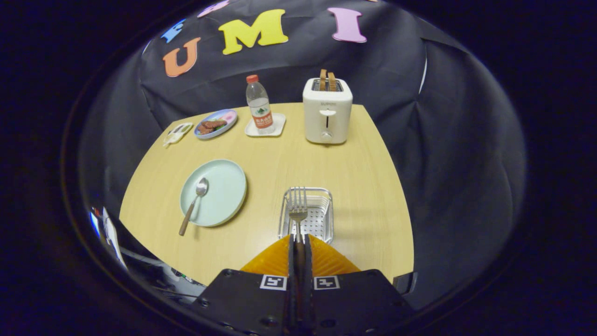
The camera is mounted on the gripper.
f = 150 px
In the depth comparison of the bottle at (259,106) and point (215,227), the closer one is point (215,227).
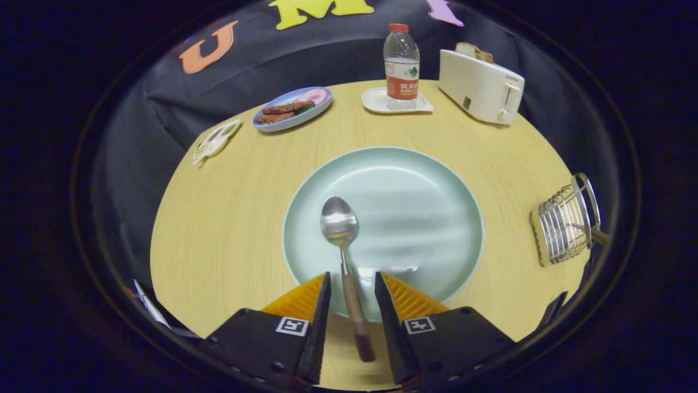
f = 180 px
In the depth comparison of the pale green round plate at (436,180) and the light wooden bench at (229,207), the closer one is the pale green round plate.
